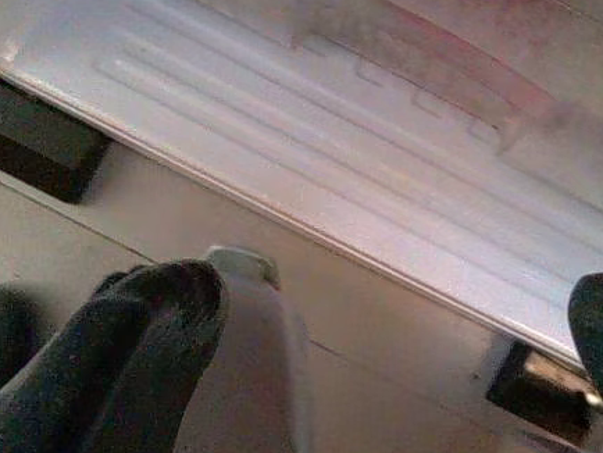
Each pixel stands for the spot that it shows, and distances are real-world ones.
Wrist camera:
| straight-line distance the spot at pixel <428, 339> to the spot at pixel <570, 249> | 16.7 cm |
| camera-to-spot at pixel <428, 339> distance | 55.4 cm |
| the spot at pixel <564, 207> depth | 46.1 cm |
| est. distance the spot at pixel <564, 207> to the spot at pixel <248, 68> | 28.9 cm |
